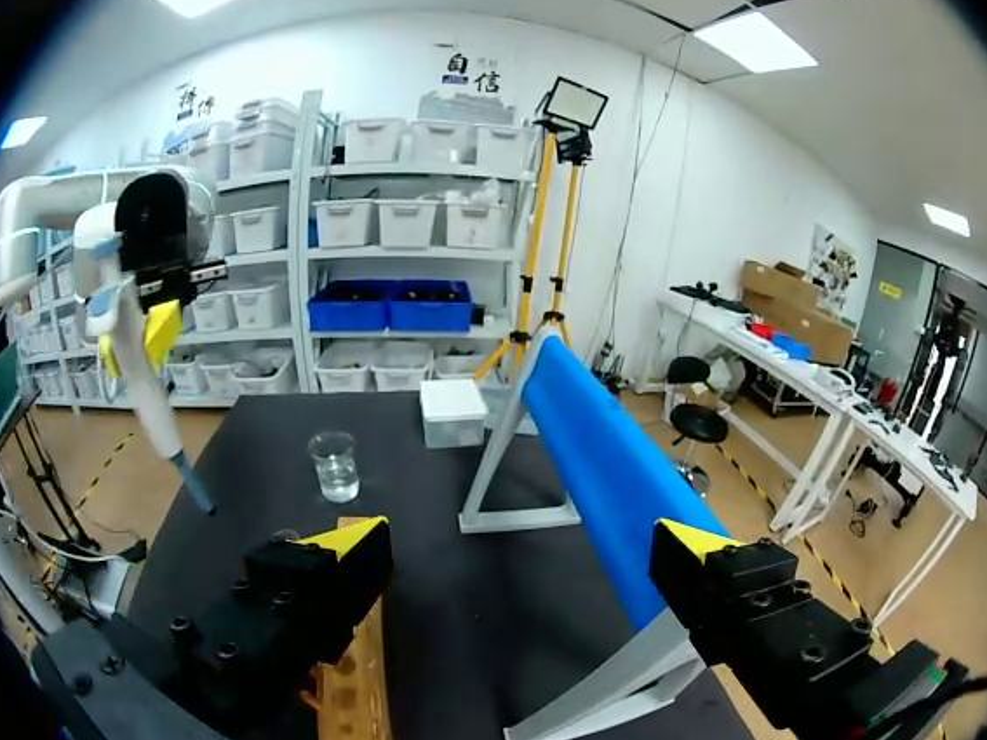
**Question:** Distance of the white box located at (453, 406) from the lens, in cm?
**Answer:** Estimated at 60.9 centimeters.

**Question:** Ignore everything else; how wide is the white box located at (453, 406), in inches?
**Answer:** The white box located at (453, 406): about 4.2 inches.

